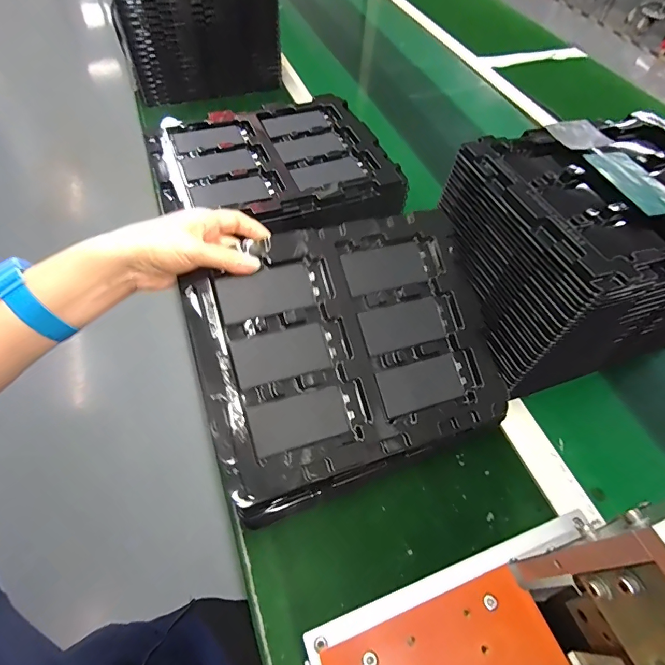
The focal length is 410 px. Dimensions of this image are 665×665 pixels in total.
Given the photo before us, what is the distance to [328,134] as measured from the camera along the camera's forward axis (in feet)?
1.764

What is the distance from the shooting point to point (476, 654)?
252 mm

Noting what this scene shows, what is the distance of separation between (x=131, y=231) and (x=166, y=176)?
0.177 metres

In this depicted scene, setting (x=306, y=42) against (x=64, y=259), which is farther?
(x=306, y=42)

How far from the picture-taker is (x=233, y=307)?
1.179 ft

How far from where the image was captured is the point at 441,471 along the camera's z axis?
42.3cm

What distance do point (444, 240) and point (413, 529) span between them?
0.938ft

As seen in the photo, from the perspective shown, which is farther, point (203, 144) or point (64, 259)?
point (203, 144)

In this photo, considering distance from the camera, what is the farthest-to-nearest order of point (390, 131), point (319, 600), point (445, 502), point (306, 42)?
point (390, 131) → point (306, 42) → point (445, 502) → point (319, 600)

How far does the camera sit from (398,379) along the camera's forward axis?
0.382 meters

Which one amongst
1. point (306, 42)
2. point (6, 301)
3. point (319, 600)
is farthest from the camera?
point (306, 42)

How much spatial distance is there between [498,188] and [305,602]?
0.421m

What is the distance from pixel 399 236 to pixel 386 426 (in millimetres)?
187

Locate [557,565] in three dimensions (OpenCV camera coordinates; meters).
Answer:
(0.126, 0.131, 0.234)

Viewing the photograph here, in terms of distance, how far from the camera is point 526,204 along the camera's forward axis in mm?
382

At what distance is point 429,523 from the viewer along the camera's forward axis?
39.7 centimetres

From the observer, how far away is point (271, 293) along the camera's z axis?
371 mm

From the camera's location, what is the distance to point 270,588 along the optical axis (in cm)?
35.5

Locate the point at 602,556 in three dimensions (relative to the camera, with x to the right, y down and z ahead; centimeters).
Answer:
(13.1, 10.9, 20.3)

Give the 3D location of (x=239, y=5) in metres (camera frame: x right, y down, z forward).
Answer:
(-0.162, -0.568, 0.716)

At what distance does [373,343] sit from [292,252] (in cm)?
11.3

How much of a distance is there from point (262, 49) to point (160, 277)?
65.5 cm

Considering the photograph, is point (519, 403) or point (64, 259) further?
point (519, 403)
